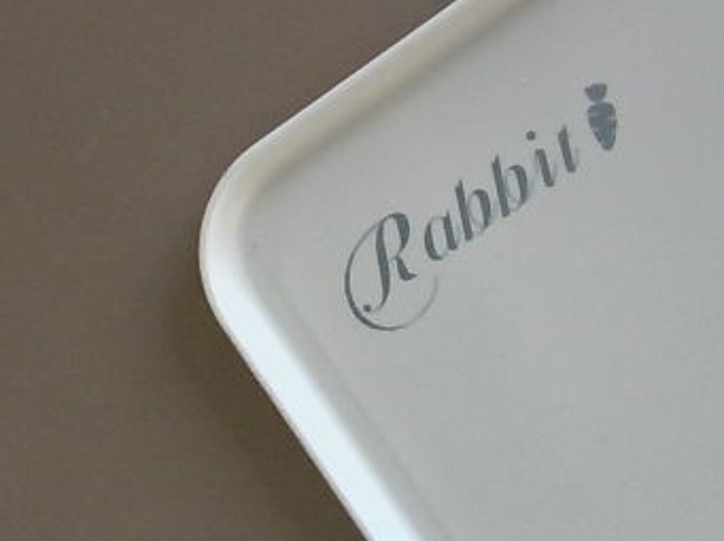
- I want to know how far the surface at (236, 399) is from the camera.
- About 278 millimetres.
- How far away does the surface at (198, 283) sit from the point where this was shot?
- Depth: 274 millimetres.
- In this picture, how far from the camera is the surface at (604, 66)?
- It's roughly 254 millimetres from the lens.
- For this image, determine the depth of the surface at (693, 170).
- Maybe 256 millimetres.
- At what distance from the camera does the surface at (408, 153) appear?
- It's 261 millimetres away.
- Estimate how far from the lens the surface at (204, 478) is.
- It's roughly 282 millimetres from the lens.
